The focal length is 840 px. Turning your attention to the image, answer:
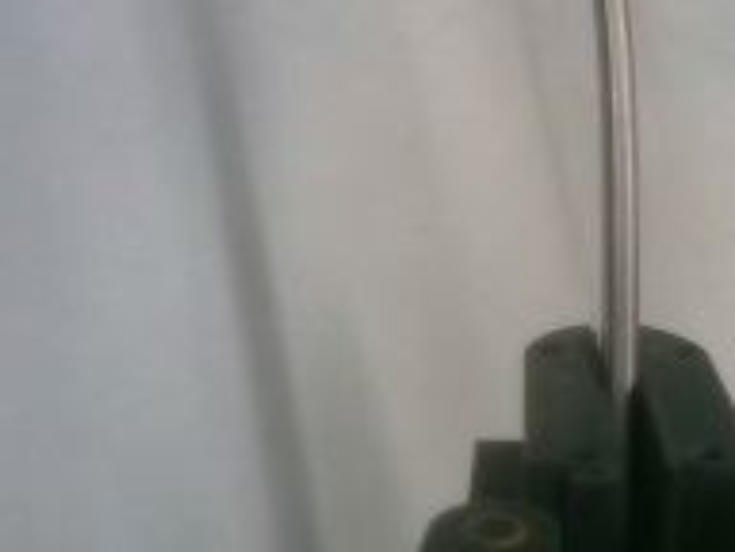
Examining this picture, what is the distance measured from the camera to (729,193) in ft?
0.626

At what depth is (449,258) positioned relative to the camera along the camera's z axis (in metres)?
0.160

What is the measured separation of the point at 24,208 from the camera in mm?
141

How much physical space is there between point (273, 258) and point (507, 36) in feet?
0.254

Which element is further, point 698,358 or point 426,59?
point 426,59

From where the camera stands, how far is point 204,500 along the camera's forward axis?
0.432ft

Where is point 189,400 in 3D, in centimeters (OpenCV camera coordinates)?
(-2.7, 2.0, 13.7)

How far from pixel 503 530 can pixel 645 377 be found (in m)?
0.028

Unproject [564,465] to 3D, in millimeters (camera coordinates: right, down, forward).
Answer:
(18, 17, 74)

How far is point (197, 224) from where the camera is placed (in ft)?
0.486

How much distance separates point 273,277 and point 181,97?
3.6 centimetres

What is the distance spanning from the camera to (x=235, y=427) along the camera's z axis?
0.137 meters

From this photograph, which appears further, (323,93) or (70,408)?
(323,93)

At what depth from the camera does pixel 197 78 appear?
6.23 inches

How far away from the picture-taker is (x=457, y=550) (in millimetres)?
66

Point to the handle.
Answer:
[610, 109]

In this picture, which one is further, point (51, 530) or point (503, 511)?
point (51, 530)

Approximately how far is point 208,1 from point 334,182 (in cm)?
4.0
